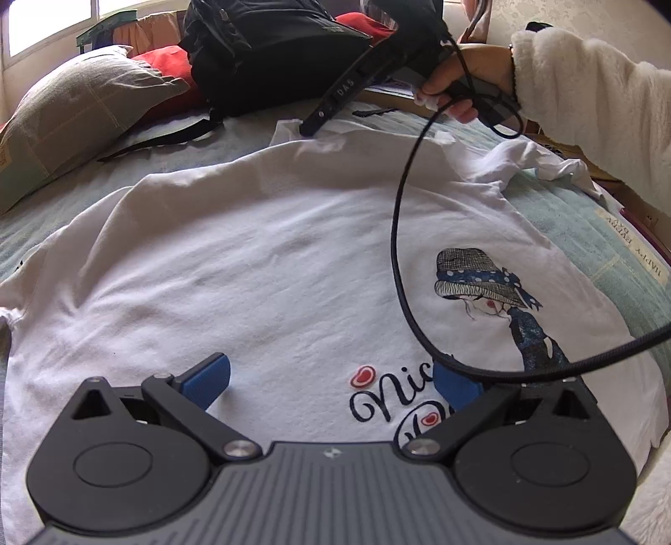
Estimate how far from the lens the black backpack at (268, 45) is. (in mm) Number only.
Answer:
378
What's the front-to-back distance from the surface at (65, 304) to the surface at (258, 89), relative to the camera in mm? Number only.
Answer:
279
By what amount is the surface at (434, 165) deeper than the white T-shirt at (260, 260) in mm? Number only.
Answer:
85
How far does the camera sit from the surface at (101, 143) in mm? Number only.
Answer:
393
